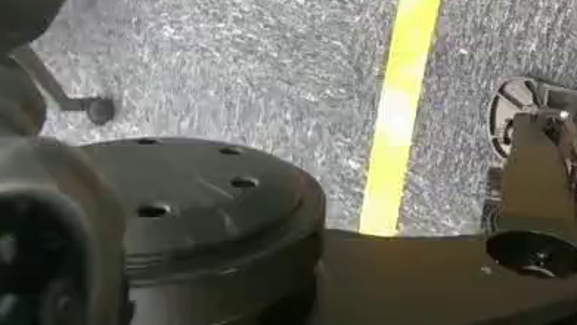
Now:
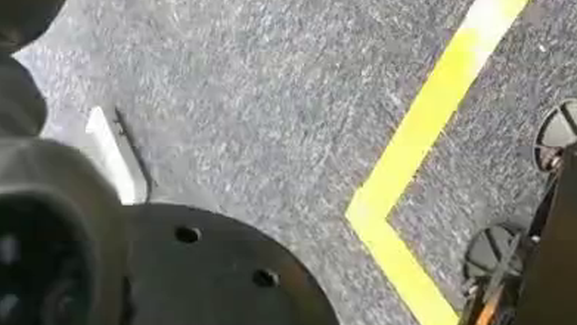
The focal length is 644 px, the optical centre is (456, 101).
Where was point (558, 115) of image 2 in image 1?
[500, 100]
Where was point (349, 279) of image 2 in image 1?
out of view
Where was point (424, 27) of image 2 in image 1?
[355, 85]
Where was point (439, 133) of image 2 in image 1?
[404, 175]
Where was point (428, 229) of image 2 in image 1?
hidden
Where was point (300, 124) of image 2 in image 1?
hidden
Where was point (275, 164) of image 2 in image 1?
hidden
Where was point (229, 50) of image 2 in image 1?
hidden
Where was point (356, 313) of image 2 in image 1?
out of view
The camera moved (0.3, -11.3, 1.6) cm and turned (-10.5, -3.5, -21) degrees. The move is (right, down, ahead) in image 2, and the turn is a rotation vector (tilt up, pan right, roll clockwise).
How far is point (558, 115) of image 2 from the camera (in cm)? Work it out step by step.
Same point in image 1: (500, 100)
Lens distortion: small
Without the rotation = (500, 100) rotated by (10.5, 3.5, 21) degrees = (559, 6)
Shift in y = 6 - 115 = -109 px
Pixels from centre = 6 - 101 = -95 px
Depth = (focal length * move down - pixels from centre * move ahead) / shift = (644 * (-11.3) - (-95) * 1.6) / (-109) = (-7277.2 - (-152)) / (-109) = -7125.2 / (-109) = 65.4 cm
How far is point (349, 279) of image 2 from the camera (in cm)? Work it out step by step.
Same point in image 1: out of view, so can't triangulate
Depth by eye ≈ 92.2 cm
